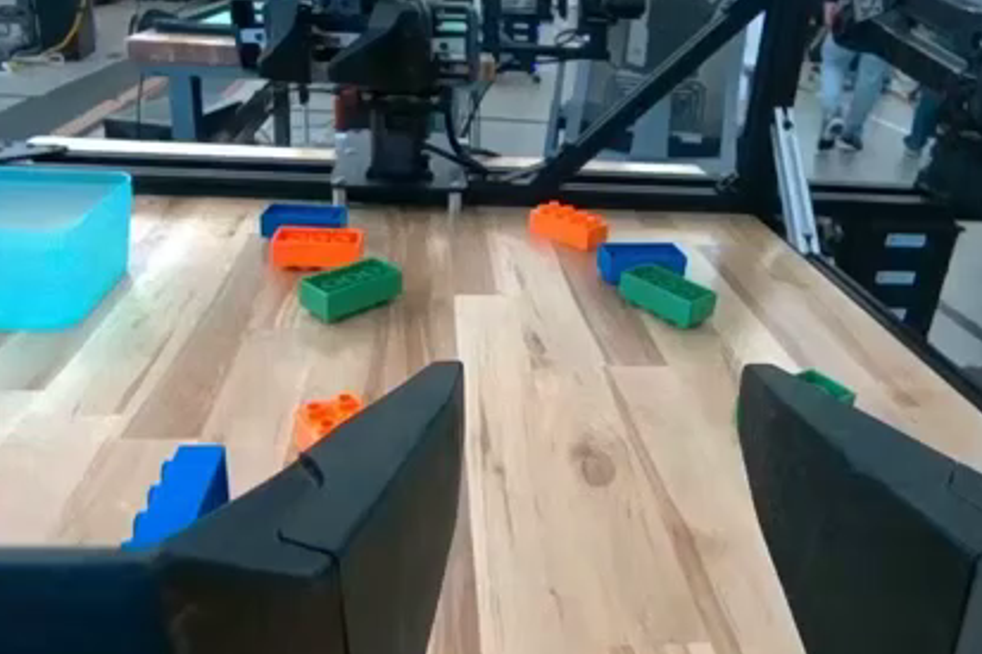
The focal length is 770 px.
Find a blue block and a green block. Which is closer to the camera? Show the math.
Blue block: at (621, 258), depth ≈ 59.7 cm
Green block: at (674, 298), depth ≈ 54.1 cm
Depths: 54.1 < 59.7
Closer to the camera: green block
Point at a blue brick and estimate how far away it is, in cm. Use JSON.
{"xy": [288, 212], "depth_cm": 64.2}
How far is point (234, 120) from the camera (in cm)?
208.0
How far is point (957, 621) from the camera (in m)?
0.062
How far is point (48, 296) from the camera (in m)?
0.460
